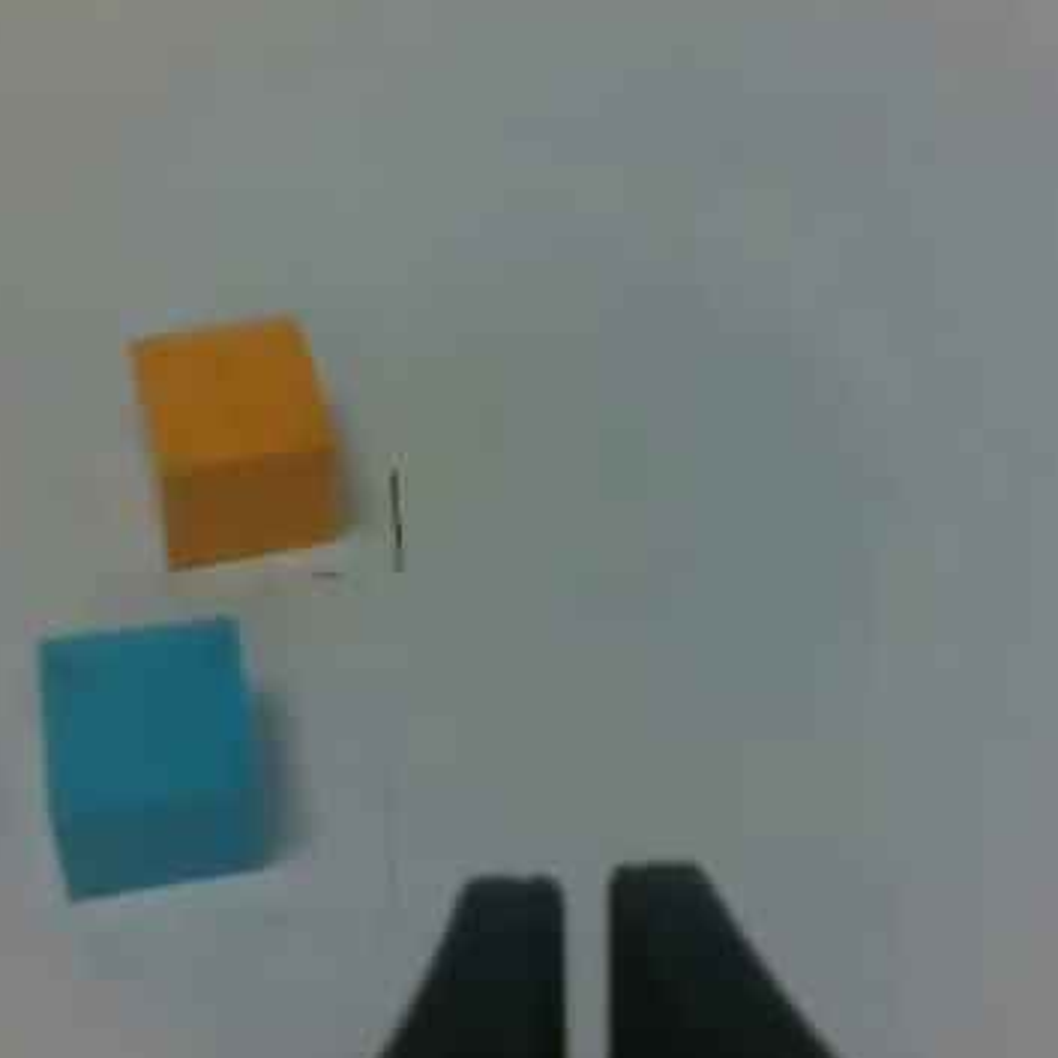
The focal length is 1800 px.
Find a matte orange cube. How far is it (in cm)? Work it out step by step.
Pixel: (238, 436)
Opposite edges: (220, 328), (262, 555)
Size in the image = sqrt((262 - 220)^2 + (555 - 328)^2) = 231 px
Physical size ≈ 5.4 cm
Depth = focal length * physical size / size in the image = 1800 * 5.4 / 231 = 42.1 cm
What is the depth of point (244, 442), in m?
0.405
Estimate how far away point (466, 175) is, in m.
0.523
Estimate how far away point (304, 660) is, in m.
0.416
